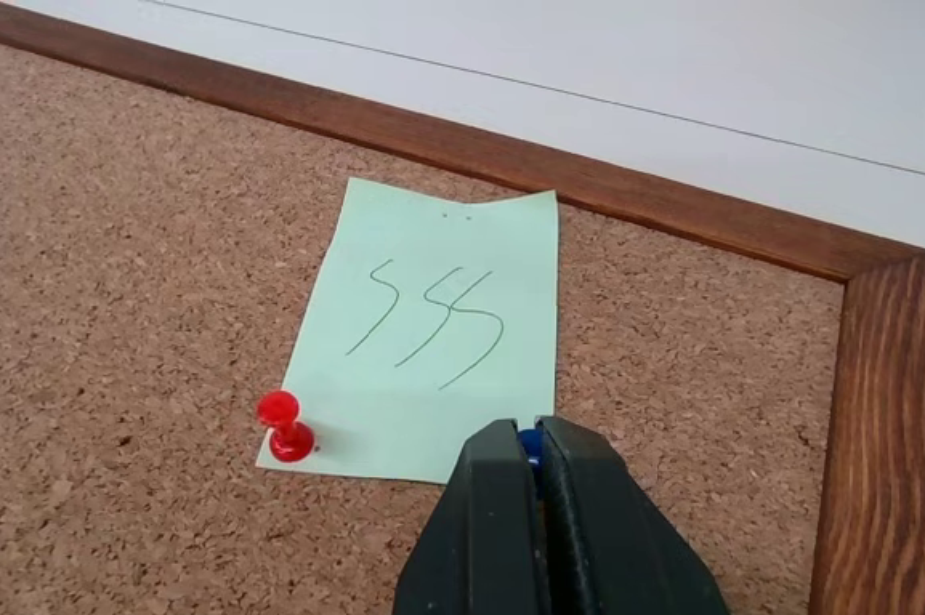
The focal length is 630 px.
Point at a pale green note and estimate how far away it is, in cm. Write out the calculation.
Location: (427, 341)
Opposite edges: (301, 324), (555, 341)
Apparent size = √((555 - 301)² + (341 - 324)²) = 255 px
Actual size ≈ 5.1 cm
Distance from the camera = focal length · actual size / apparent size = 630 · 5.1 / 255 = 12.6 cm
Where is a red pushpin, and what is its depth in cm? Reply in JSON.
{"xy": [290, 442], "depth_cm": 10.8}
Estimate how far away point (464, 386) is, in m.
0.12
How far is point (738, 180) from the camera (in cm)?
18.6
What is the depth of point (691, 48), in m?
0.24
